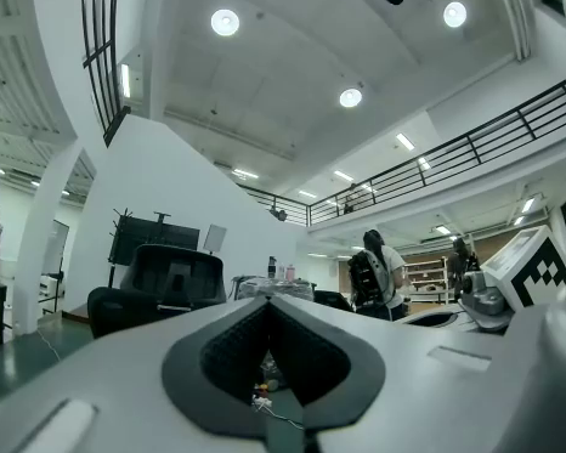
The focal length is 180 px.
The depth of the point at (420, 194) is 12 ft.
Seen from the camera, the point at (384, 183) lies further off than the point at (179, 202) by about 7 ft.
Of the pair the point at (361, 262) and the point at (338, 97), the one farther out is the point at (338, 97).
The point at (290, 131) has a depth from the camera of 21 ft.
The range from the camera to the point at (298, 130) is 20 ft.
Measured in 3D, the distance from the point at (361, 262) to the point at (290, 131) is 20 ft.
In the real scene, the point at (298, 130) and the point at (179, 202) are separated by 17 ft, point to point.
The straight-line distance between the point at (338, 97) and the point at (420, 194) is 12 ft.
